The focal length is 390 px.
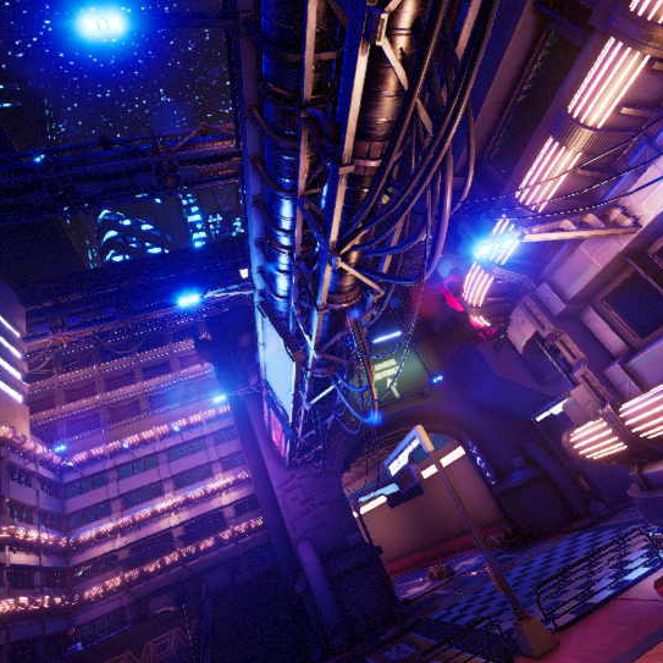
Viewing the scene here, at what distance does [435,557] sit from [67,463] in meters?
39.0

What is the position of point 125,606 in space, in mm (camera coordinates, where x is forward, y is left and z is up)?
(33320, 18027, -23951)

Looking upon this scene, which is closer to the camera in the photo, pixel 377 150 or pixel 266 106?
pixel 377 150

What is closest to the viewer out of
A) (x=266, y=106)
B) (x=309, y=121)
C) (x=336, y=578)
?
(x=309, y=121)

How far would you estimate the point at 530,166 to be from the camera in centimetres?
886

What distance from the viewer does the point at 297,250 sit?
503 inches

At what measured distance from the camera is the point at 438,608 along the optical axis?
897 inches

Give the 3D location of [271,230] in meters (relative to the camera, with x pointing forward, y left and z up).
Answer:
(13.02, 2.02, 3.39)

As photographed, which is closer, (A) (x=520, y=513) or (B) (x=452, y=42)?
(B) (x=452, y=42)

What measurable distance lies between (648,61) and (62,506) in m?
48.1

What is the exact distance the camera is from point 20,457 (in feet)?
104

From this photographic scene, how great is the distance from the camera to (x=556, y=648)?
11395 mm

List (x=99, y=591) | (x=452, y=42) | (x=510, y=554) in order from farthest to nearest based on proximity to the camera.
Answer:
1. (x=99, y=591)
2. (x=510, y=554)
3. (x=452, y=42)

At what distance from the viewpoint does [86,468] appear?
39080mm

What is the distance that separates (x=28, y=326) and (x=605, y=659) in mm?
60220

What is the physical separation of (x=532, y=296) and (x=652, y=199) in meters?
3.02

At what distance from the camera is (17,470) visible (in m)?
31.1

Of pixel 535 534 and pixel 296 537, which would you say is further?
pixel 535 534

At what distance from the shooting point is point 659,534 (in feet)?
45.9

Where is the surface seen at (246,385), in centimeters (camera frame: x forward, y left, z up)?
(3150, 699, -437)

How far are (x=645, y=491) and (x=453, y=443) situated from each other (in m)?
30.3

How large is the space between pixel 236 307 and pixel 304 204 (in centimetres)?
2480

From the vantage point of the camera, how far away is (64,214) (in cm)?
1950
